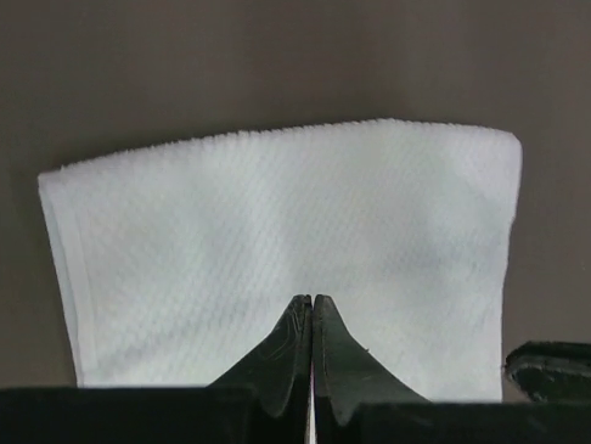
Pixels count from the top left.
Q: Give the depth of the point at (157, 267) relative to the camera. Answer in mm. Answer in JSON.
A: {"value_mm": 201}
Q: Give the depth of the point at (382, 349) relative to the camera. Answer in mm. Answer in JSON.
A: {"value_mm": 256}
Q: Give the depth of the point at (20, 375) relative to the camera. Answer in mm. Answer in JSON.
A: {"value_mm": 181}
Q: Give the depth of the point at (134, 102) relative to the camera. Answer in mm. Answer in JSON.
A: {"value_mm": 194}
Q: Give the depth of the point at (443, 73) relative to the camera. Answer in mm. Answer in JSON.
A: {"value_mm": 263}
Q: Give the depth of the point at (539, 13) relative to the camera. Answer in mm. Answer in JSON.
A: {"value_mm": 294}
